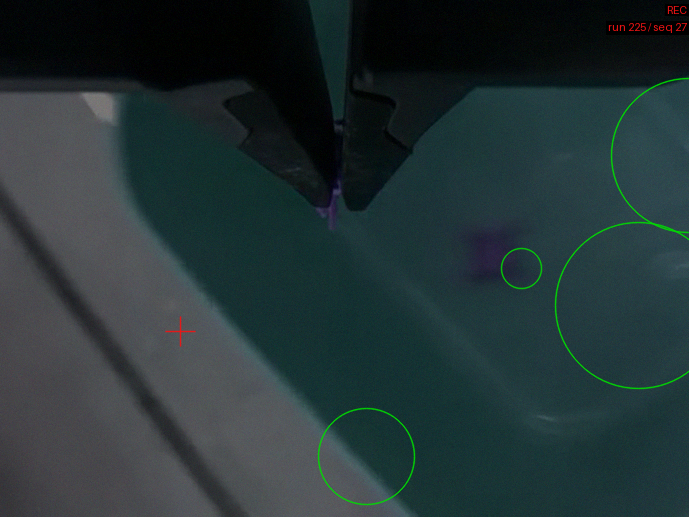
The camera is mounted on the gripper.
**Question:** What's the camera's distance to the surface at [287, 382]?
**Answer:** Approximately 5.0 inches

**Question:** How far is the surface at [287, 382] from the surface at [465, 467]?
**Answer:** Approximately 2.7 inches

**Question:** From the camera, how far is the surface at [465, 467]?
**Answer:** Approximately 5.9 inches

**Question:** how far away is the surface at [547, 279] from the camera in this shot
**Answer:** Approximately 6.7 inches

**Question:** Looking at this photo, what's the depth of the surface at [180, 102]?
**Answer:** Approximately 2.5 inches

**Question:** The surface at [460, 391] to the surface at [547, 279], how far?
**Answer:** Approximately 2.1 inches

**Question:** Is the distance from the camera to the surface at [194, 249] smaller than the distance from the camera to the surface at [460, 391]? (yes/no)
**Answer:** Yes

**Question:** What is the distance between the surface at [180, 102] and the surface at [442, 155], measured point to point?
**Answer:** Approximately 4.9 inches

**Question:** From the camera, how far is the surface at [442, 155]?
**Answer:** Approximately 6.8 inches

